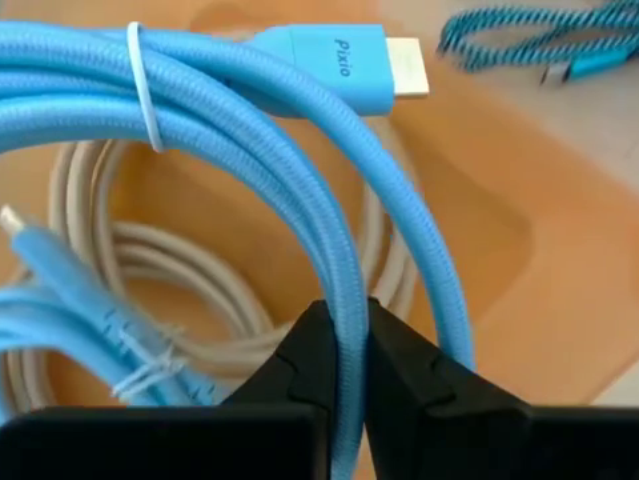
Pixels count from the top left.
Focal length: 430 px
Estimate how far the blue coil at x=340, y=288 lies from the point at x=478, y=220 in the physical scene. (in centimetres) Approximately 10.3 centimetres
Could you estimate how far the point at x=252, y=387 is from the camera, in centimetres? Approximately 6.2 centimetres
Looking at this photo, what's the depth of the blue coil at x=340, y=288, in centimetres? Approximately 8.5 centimetres
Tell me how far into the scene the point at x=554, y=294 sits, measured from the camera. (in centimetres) Approximately 16.8 centimetres
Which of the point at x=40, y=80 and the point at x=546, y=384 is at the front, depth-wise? The point at x=40, y=80
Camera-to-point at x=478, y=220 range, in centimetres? Approximately 16.9 centimetres
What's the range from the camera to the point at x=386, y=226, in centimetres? Approximately 15.3 centimetres
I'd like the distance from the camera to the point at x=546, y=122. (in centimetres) Approximately 16.1 centimetres
